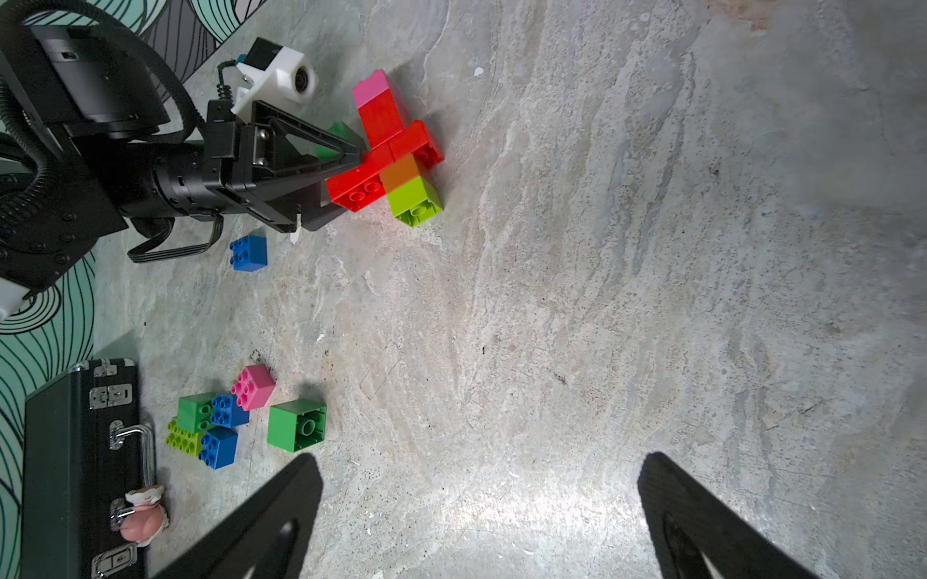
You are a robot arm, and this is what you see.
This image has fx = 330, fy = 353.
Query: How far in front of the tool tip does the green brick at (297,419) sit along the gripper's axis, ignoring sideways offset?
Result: 5.8 in
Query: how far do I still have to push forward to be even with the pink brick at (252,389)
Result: 7.6 in
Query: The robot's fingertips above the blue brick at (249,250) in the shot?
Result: No
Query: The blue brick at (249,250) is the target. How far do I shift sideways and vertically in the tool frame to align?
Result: Left: 9.9 in, down: 1.6 in
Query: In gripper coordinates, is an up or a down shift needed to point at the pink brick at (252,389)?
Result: Down
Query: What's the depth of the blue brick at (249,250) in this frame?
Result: 14.3 in
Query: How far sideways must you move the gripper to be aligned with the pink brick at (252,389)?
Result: Left: 9.1 in
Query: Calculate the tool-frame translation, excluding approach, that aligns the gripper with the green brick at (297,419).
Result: Left: 6.3 in, down: 5.6 in
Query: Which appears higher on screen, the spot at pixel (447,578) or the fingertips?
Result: The fingertips
